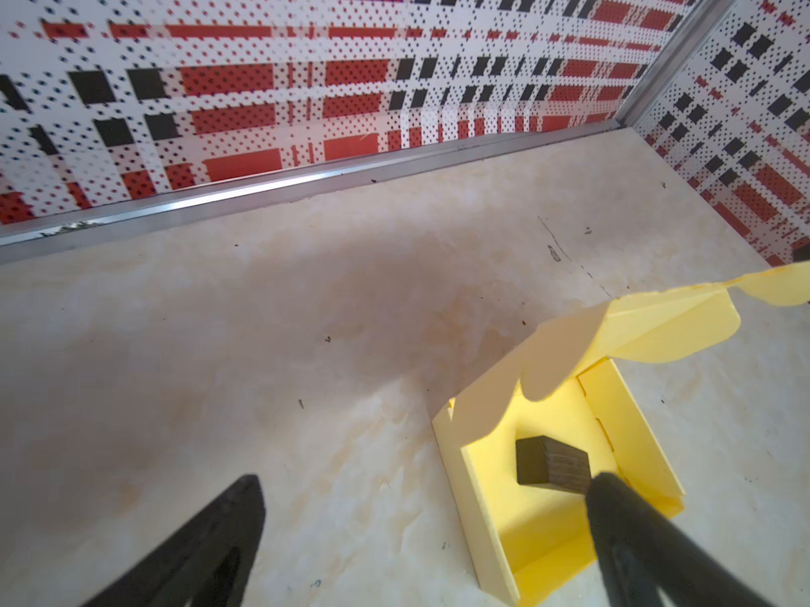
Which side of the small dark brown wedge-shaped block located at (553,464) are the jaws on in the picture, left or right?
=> left
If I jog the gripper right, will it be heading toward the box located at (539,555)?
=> Yep.
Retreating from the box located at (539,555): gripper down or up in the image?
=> up
